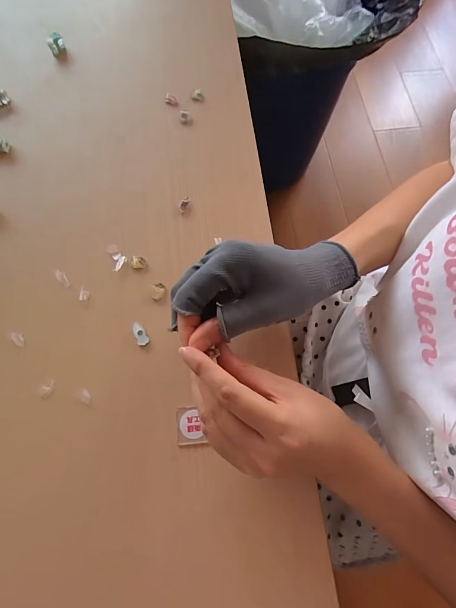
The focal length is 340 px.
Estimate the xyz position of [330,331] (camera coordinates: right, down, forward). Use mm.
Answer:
(150, 41, 504)

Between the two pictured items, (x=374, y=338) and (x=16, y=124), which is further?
(x=16, y=124)

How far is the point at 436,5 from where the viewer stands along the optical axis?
1586mm

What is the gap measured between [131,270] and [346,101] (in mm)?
1356

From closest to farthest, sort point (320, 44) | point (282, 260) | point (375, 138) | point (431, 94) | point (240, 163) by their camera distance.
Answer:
point (282, 260)
point (240, 163)
point (320, 44)
point (375, 138)
point (431, 94)

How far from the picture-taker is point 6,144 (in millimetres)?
379

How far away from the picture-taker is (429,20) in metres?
1.600

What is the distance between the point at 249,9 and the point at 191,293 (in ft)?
2.955

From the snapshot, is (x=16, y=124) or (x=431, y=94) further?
(x=431, y=94)

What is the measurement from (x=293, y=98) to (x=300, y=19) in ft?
0.466

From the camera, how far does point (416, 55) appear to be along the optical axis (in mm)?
1365

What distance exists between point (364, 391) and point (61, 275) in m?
0.334

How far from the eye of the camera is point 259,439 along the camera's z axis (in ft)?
0.668

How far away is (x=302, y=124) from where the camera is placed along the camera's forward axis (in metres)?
0.911

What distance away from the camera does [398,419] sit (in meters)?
0.281

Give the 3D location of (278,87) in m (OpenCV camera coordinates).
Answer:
(0.111, -0.471, 0.748)

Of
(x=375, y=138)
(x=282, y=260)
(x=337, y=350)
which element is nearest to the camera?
(x=282, y=260)

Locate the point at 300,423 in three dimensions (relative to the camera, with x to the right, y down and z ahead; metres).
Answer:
(0.043, 0.070, 0.203)

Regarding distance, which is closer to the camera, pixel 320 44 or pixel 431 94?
pixel 320 44

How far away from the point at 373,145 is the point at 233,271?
126.9 centimetres

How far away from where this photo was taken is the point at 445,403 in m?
0.230

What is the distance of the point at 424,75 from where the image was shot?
4.651ft

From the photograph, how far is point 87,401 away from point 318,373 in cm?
33.1
